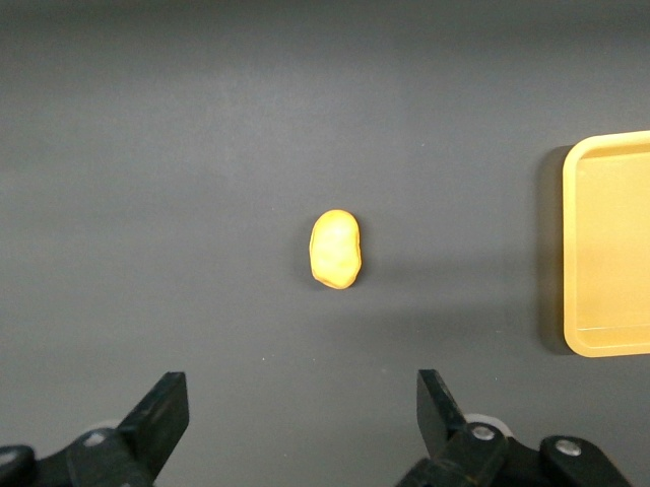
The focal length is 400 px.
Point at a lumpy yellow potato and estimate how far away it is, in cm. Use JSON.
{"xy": [335, 251], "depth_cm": 44.3}
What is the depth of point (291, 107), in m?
0.465
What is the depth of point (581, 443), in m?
0.097
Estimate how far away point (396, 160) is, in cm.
47.0
